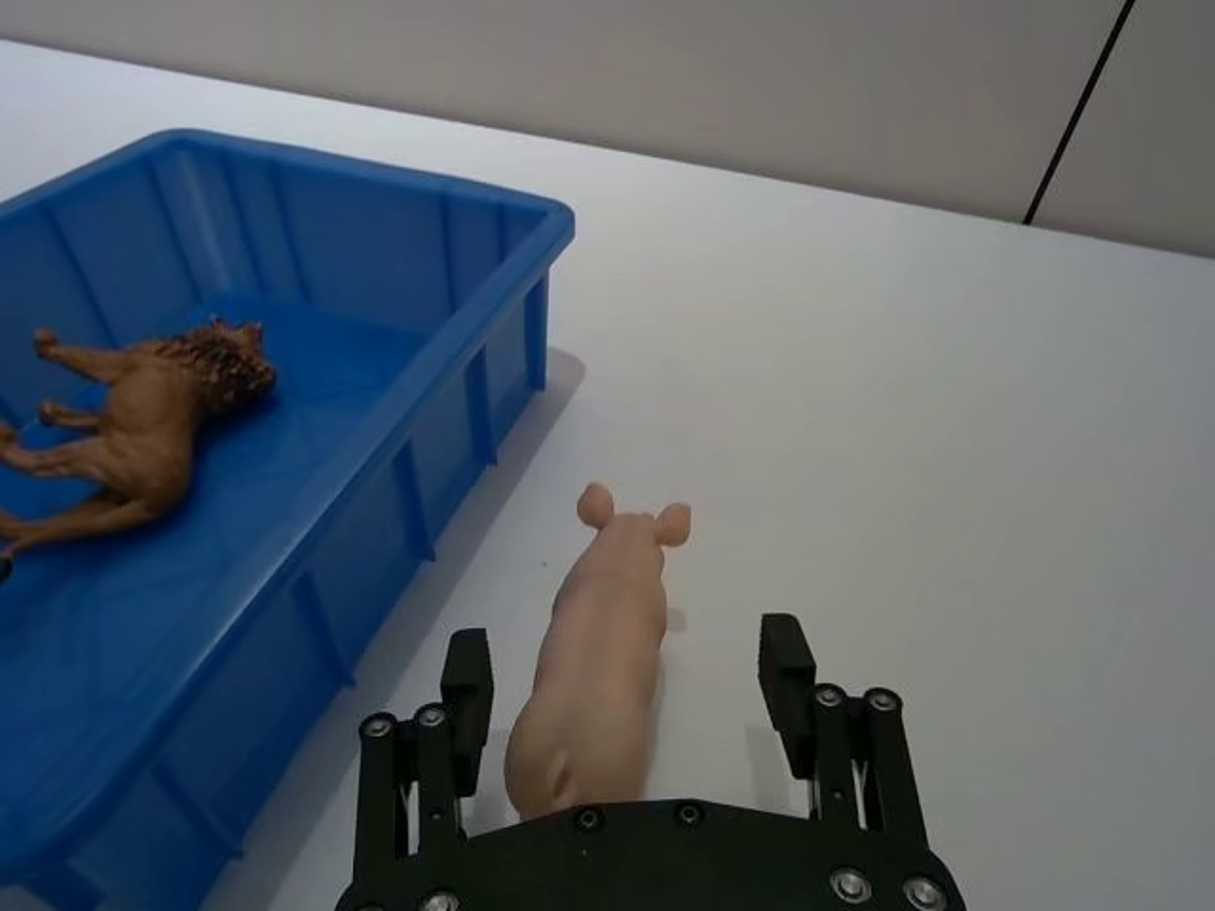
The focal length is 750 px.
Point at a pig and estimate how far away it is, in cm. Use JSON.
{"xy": [591, 705], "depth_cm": 15.5}
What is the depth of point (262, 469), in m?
0.263
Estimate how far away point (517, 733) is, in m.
0.157
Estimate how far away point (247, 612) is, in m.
0.143
